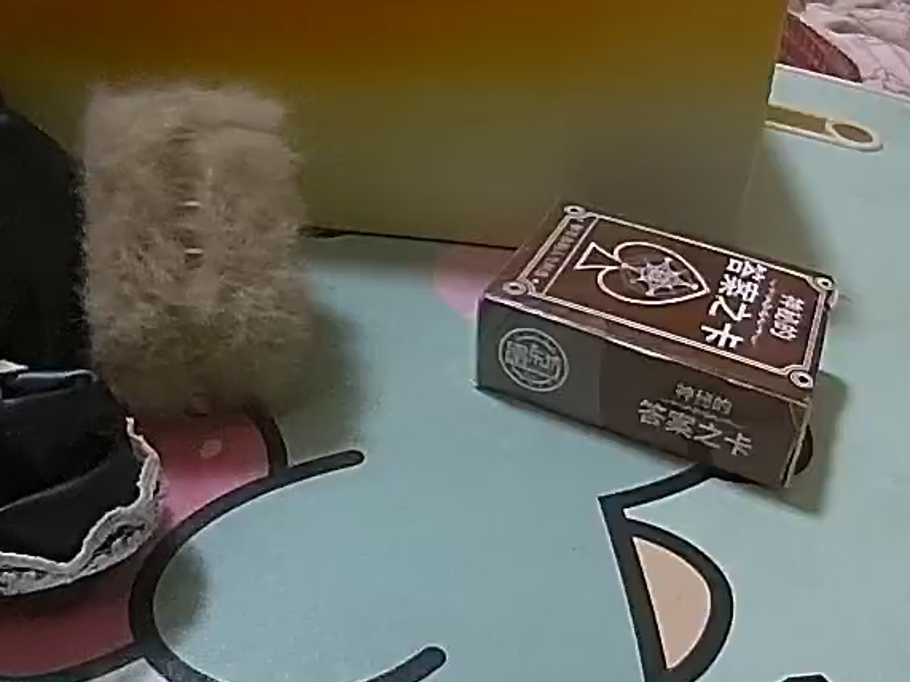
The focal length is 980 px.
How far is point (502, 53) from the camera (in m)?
0.177
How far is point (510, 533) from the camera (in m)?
0.144
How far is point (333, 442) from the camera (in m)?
0.160
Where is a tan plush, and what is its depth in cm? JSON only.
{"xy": [196, 293], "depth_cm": 14.5}
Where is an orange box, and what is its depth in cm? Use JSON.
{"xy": [490, 34], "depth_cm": 17.4}
